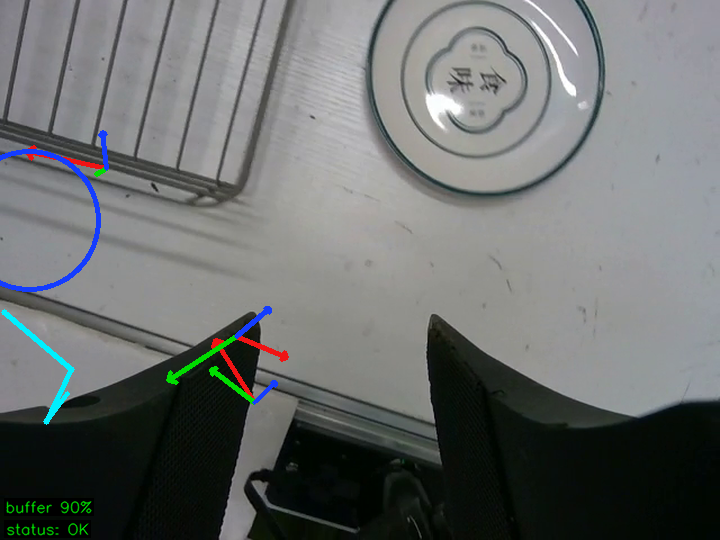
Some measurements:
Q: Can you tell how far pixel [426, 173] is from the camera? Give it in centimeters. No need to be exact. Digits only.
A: 34
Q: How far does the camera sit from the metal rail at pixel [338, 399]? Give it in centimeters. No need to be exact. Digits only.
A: 36
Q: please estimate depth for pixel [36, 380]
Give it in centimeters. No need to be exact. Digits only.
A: 34
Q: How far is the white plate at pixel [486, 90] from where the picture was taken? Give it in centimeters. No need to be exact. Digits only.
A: 34
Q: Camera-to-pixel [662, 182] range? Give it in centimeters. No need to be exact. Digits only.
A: 36
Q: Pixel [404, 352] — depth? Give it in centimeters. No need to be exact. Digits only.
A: 36
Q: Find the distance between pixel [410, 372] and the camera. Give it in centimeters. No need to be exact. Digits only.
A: 36
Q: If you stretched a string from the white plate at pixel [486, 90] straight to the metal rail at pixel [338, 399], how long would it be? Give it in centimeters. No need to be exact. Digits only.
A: 27
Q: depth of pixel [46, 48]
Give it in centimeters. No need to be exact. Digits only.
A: 32
